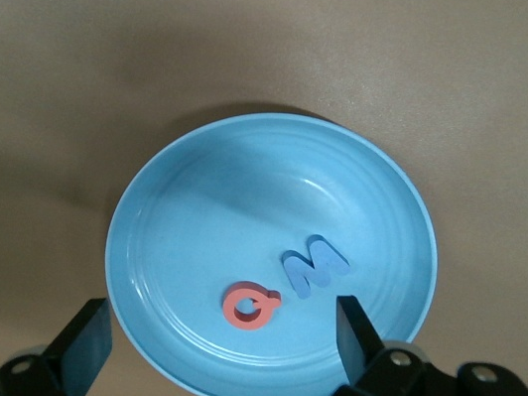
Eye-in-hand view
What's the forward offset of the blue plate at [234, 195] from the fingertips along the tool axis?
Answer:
roughly 3.0 inches
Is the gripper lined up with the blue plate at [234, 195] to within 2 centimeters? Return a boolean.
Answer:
false
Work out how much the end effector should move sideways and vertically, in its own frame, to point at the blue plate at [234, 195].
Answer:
right by 0.1 inches; up by 1.2 inches
